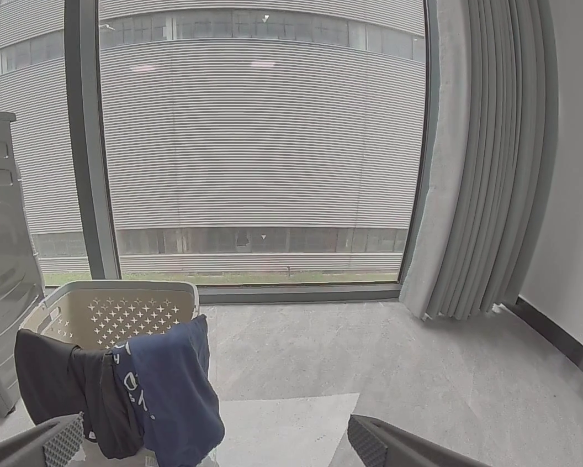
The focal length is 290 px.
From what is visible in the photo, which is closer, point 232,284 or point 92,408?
point 92,408

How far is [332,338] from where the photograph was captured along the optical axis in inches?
42.80

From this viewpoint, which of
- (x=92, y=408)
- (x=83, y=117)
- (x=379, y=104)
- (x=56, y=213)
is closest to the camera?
(x=92, y=408)

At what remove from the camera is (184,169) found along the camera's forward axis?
3.661ft

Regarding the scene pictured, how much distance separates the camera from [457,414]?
2.475ft

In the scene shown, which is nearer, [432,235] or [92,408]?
[92,408]

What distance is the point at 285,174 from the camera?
1.238 m

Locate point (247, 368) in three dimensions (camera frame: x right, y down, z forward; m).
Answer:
(-0.128, 0.439, 0.868)

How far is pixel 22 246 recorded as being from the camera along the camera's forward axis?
0.606 meters

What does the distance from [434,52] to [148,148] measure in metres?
1.337

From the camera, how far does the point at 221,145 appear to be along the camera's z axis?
113.0cm

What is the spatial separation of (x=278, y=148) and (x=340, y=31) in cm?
57.9

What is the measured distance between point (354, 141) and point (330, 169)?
16.1 centimetres

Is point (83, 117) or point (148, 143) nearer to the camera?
point (83, 117)

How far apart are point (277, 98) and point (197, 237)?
2.215ft

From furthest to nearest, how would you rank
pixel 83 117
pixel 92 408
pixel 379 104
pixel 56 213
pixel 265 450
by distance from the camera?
pixel 379 104
pixel 56 213
pixel 83 117
pixel 265 450
pixel 92 408

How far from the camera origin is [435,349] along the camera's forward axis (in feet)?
3.564

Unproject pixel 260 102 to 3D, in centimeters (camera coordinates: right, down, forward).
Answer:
(-10.5, -52.7, 112.2)

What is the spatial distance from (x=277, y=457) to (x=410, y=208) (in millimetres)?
1256

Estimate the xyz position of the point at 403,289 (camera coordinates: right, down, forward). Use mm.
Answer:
(537, 252, 1358)

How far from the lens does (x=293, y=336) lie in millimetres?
1077

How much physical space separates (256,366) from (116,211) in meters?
0.870

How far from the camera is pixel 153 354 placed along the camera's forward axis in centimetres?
40.7
